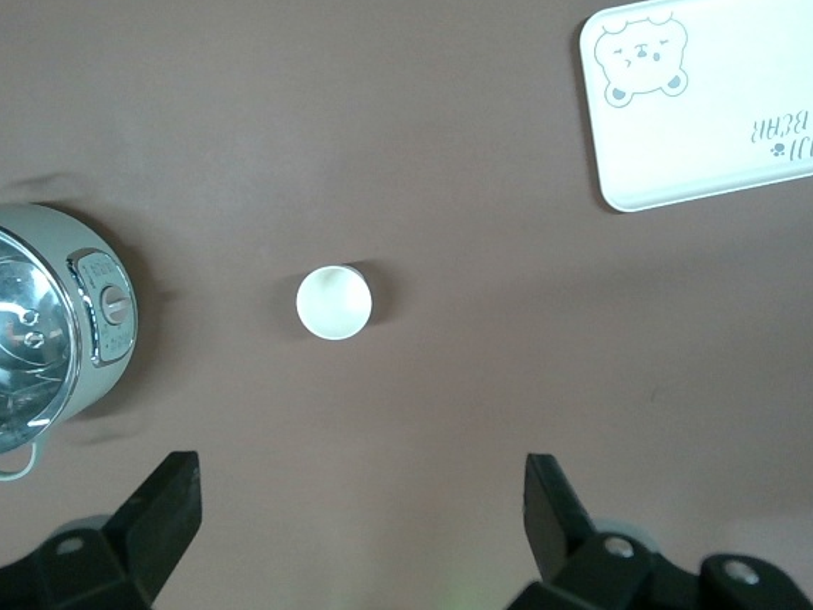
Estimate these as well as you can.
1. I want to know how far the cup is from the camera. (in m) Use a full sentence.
The picture puts the cup at a depth of 0.561m.
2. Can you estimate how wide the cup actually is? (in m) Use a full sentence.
The width of the cup is 0.078m.
